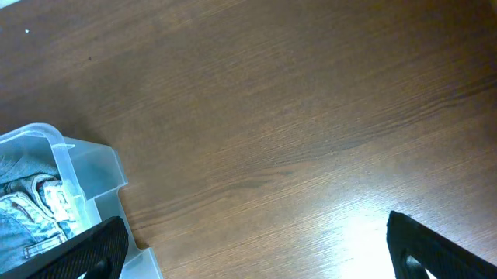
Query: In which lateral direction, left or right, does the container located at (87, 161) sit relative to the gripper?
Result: left
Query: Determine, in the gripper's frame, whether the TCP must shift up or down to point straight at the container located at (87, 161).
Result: down
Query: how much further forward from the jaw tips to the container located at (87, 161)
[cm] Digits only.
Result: 18.6
